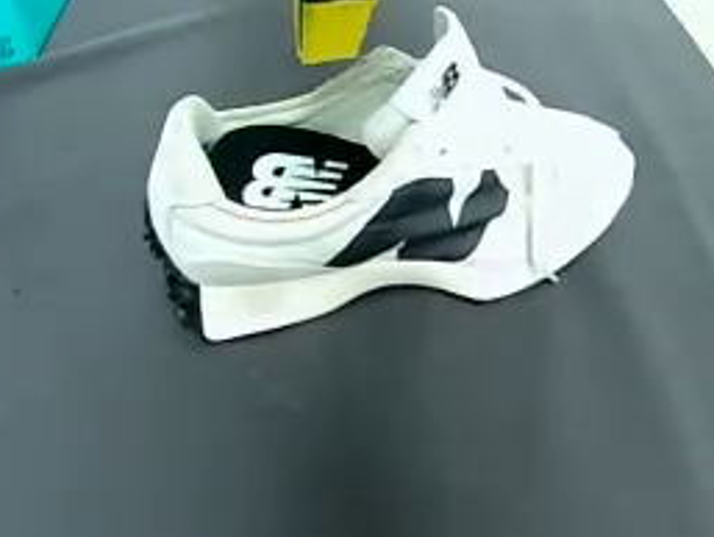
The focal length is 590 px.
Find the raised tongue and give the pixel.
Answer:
(443,51)

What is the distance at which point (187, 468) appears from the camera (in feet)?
0.891

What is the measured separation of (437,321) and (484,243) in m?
0.052

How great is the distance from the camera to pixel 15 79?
1.406 feet

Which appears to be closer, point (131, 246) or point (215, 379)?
point (215, 379)

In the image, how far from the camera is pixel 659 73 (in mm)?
497

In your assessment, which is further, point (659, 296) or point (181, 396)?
point (659, 296)

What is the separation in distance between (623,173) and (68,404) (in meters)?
0.350

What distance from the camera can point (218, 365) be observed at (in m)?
0.303

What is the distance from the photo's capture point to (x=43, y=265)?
0.331 metres

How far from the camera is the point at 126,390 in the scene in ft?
0.956

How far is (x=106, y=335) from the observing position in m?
0.308

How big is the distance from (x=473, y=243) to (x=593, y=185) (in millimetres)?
88

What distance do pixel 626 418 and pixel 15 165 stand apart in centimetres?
44.3

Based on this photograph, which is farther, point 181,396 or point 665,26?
point 665,26

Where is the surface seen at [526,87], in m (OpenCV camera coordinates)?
(0.132, -0.151, 0.451)

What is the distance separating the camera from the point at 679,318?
34.0 cm

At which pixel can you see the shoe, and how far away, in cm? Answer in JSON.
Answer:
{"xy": [484, 201], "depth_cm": 29.6}

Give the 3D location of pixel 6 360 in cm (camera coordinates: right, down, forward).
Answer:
(-20.6, 4.3, 29.6)
